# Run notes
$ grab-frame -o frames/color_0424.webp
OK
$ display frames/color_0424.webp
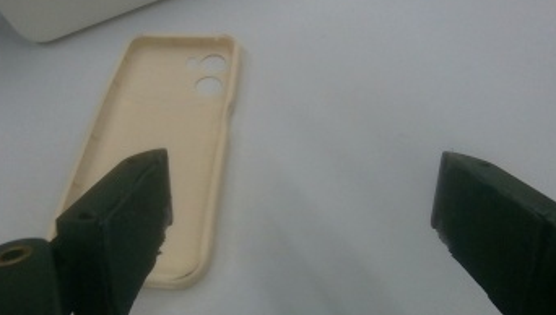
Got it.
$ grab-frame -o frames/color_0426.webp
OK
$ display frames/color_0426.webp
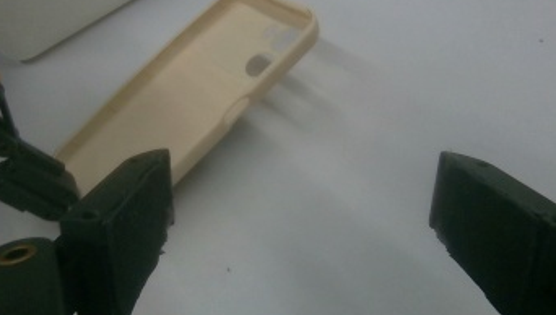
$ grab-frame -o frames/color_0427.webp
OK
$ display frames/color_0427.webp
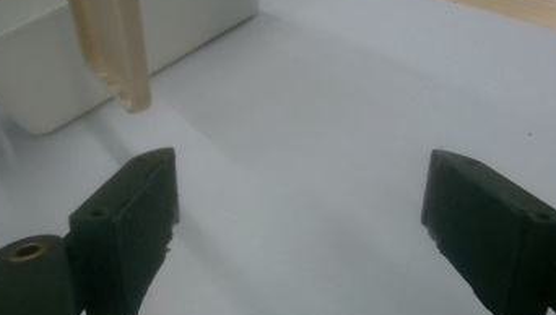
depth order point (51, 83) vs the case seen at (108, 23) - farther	point (51, 83)
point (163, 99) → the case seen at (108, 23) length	0.131 m
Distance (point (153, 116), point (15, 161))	0.124 m
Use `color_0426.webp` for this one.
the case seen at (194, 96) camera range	0.216 m
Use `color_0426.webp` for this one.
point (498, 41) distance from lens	0.228 m
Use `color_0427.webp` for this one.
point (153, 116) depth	0.306 m
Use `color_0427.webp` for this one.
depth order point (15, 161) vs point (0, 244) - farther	point (15, 161)
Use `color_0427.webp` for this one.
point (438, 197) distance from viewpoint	0.092 m
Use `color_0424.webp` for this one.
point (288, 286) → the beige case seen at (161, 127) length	0.119 m
